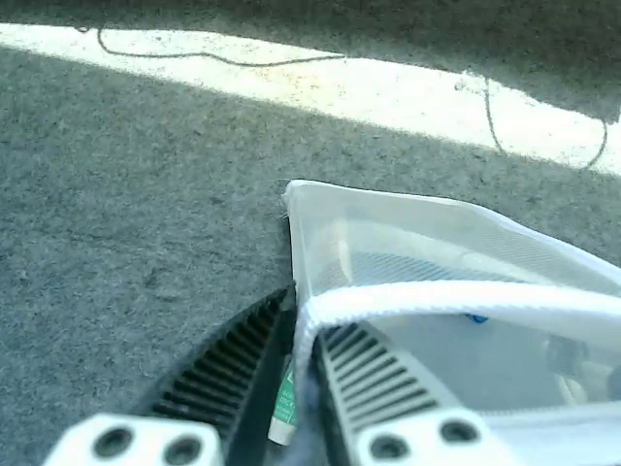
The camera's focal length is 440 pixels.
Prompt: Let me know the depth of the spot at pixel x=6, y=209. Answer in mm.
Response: Somewhere near 307 millimetres.

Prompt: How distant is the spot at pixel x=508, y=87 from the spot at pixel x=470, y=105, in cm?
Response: Estimated: 3.7 centimetres.

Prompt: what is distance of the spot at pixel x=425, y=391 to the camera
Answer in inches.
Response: The camera is 3.4 inches from the spot at pixel x=425, y=391.

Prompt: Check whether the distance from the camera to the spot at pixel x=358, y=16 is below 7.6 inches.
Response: No

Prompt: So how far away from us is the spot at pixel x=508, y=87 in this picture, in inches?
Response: About 14.0 inches.

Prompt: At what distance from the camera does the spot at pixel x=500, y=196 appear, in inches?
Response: Somewhere near 13.0 inches.

